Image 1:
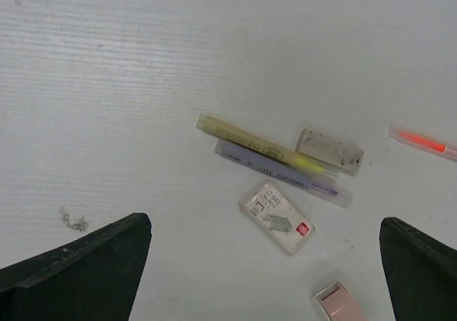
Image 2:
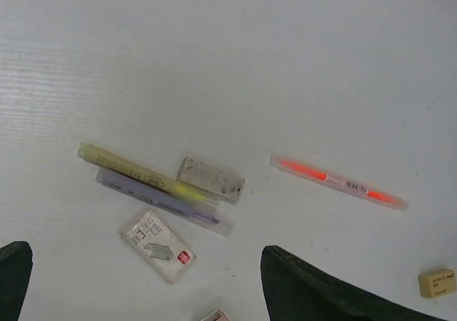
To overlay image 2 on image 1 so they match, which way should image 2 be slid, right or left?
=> Right
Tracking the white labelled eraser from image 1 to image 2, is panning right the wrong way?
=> Yes
